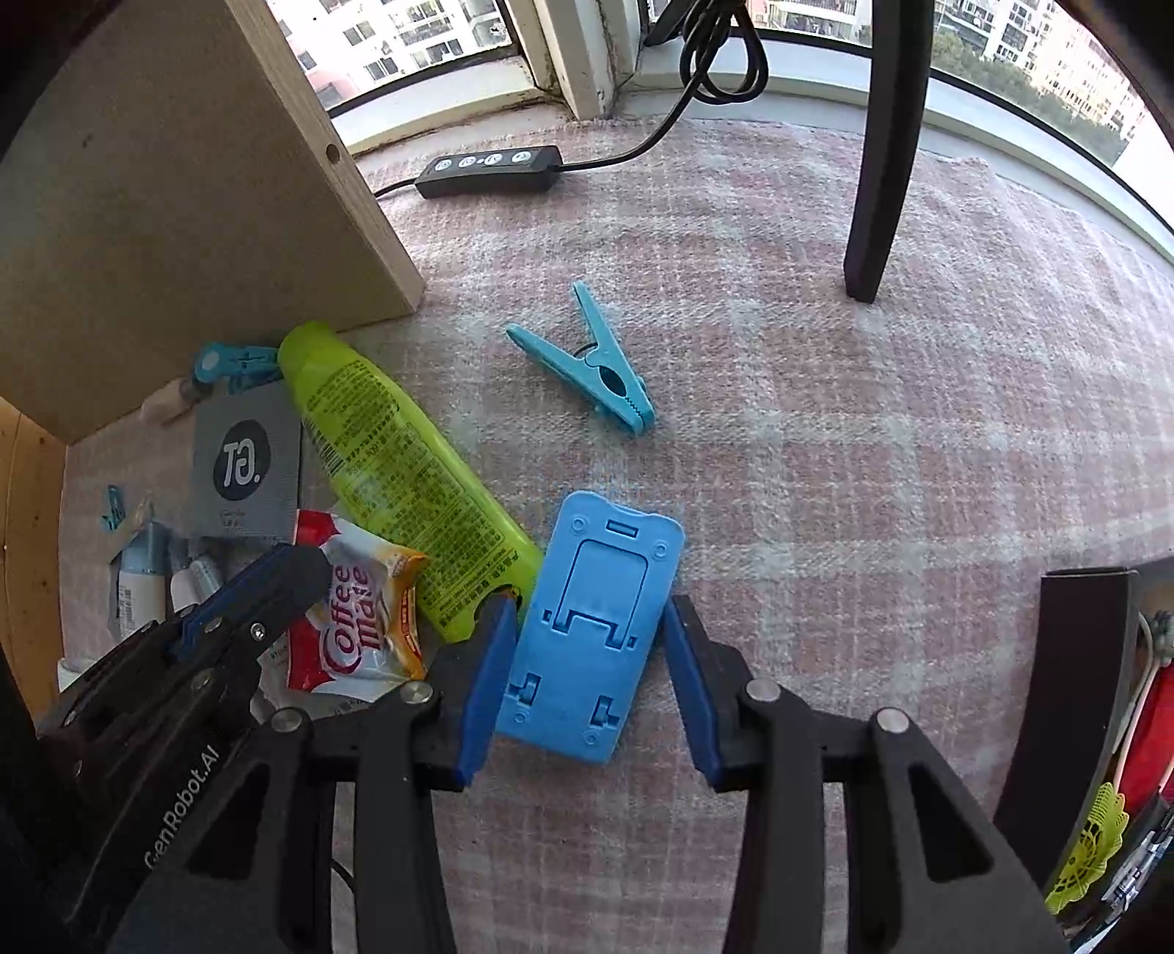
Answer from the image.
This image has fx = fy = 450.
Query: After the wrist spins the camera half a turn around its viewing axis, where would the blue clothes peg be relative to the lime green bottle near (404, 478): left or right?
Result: left
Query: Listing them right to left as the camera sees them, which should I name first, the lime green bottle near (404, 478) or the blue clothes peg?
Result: the blue clothes peg
